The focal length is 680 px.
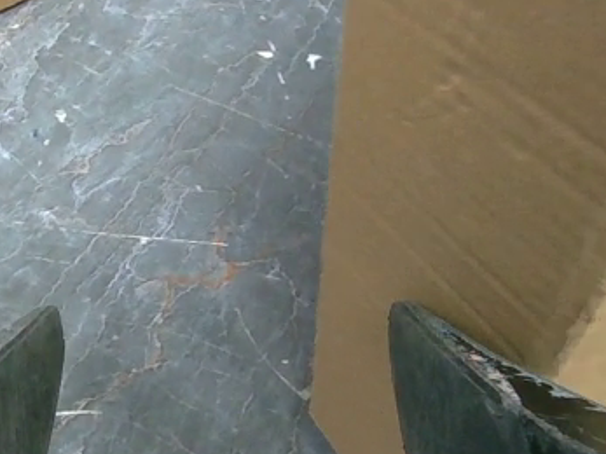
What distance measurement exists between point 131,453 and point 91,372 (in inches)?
1.37

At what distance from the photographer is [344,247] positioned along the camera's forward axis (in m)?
0.170

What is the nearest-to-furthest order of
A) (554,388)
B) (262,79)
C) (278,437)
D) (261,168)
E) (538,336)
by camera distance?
(554,388) → (538,336) → (278,437) → (261,168) → (262,79)

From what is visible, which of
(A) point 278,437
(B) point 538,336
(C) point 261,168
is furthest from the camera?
(C) point 261,168

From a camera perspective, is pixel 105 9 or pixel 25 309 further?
pixel 105 9

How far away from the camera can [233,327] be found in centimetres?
27.7

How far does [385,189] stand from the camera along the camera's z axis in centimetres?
14.4

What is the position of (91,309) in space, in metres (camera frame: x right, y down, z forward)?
(-0.086, 0.034, 0.269)

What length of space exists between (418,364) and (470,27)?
0.060m

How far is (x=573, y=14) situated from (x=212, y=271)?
0.214 m

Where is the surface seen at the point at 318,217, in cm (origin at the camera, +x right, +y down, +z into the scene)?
(0.7, -0.4, 31.2)

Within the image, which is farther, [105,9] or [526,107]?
[105,9]

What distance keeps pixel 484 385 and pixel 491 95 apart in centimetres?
4.4

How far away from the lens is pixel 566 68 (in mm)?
96

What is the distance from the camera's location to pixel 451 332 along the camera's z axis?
125 millimetres

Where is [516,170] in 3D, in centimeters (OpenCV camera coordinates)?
(3.3, -0.9, 11.1)

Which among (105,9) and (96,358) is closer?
(96,358)

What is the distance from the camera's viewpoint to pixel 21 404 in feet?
0.375

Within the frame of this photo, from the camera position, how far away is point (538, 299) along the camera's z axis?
0.384 ft

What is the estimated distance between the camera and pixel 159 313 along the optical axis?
27.4 centimetres

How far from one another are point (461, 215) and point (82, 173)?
8.53 inches

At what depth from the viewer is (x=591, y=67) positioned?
93 mm

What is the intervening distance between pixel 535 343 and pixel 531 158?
3.4 centimetres
